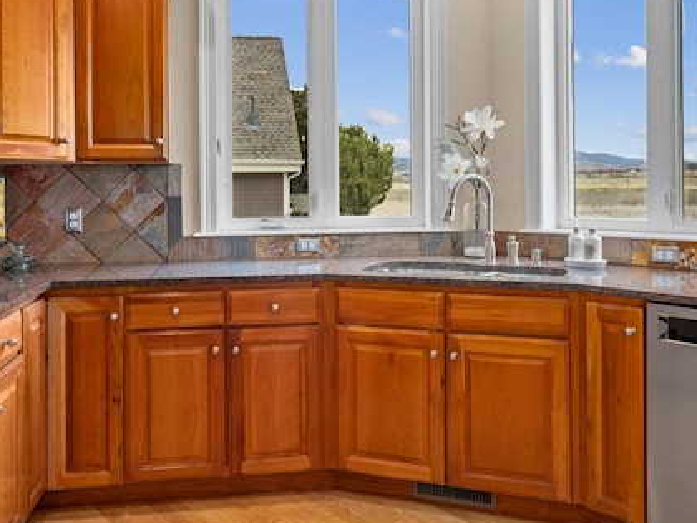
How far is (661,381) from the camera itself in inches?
99.2

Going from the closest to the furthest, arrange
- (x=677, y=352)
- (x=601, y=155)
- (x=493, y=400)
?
(x=677, y=352) → (x=493, y=400) → (x=601, y=155)

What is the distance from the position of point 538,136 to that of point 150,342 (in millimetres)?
1929

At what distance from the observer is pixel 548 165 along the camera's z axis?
12.1 ft

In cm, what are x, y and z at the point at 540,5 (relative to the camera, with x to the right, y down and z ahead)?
(87, -116, 362)

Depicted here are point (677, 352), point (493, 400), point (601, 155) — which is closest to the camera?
point (677, 352)

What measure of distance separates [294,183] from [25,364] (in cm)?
154

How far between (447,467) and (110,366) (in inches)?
51.0

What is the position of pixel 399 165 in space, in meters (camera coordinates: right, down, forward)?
(0.24, -0.46, 3.89)

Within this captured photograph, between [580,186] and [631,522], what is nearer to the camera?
[631,522]

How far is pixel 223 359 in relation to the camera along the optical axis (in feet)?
10.2

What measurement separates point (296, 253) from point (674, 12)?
1.90 m

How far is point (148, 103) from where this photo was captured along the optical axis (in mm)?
3241

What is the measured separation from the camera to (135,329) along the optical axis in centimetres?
303

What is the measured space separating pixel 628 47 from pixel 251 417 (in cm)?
218

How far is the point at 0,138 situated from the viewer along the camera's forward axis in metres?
2.90

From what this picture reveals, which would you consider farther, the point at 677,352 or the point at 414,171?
the point at 414,171

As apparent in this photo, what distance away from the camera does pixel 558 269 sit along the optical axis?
330cm

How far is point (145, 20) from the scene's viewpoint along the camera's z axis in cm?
323

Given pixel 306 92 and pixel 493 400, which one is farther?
pixel 306 92

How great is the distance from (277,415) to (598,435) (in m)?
1.19

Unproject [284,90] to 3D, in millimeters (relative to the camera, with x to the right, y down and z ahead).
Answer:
(-297, -798, 3763)

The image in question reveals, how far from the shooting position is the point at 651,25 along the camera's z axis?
3271 millimetres
